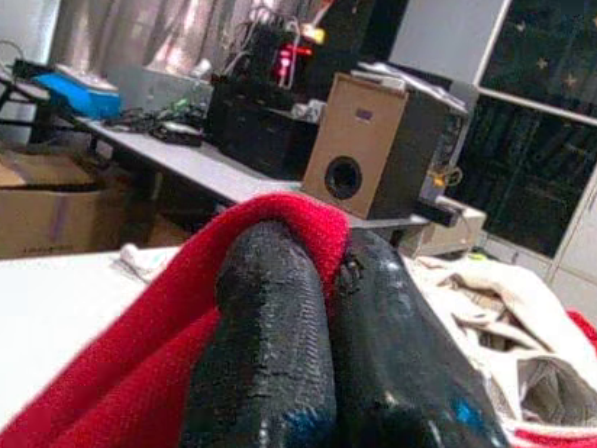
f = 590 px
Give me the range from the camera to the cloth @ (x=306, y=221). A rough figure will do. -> Approx. 3 inches.
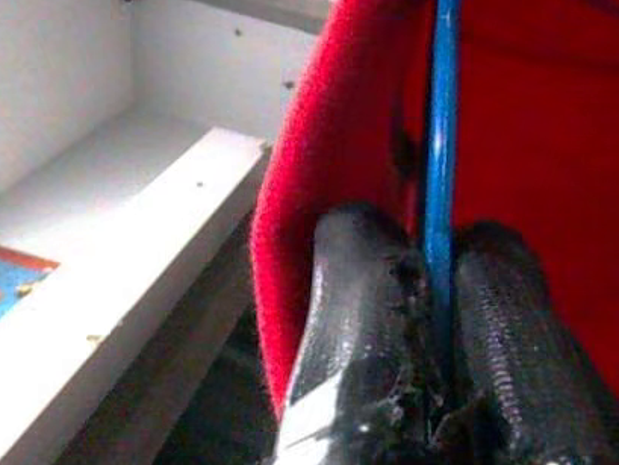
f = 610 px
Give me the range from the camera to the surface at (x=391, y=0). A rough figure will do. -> Approx. 3 inches.
